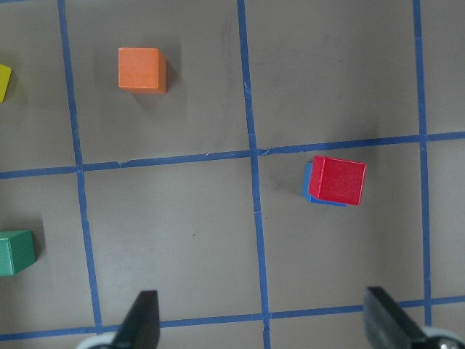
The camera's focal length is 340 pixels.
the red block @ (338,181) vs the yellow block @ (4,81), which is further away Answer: The yellow block is deeper.
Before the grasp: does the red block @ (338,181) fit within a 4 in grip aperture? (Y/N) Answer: Y
